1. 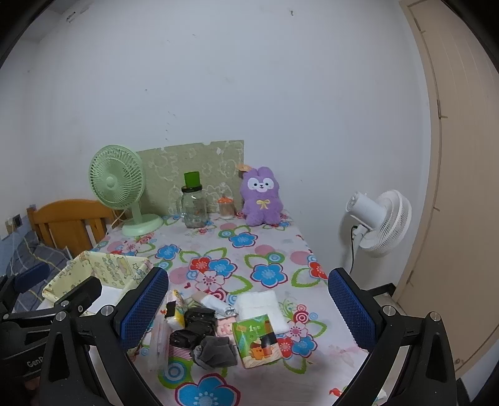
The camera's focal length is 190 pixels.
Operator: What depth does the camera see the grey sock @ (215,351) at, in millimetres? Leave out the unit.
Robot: 198
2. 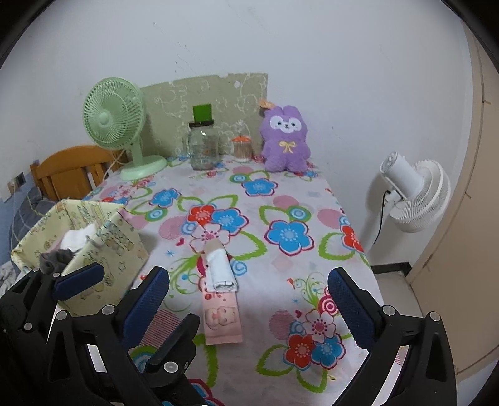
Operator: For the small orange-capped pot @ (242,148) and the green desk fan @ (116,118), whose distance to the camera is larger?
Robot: small orange-capped pot
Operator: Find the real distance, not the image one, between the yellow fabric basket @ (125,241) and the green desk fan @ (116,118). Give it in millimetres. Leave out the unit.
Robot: 366
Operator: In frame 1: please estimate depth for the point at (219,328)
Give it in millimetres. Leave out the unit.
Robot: 267
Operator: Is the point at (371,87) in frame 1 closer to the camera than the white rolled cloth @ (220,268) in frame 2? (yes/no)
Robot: No
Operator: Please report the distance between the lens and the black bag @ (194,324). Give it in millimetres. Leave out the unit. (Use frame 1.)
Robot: 233
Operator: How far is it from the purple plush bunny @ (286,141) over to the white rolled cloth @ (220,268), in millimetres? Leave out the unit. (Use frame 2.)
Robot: 395
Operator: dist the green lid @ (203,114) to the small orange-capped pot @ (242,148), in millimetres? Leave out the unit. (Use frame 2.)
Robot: 161
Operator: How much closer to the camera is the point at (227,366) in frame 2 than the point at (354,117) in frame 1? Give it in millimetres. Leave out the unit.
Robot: 515
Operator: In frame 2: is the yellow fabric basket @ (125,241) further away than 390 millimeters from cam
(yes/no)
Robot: No
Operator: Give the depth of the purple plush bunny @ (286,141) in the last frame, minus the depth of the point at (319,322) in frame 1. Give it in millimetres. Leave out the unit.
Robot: 214
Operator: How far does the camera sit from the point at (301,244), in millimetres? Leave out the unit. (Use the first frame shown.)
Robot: 521
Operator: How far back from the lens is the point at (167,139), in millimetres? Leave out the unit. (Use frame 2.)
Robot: 622
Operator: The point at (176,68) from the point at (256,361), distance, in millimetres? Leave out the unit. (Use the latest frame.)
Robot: 749
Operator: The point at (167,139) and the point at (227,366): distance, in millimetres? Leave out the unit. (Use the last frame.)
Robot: 693
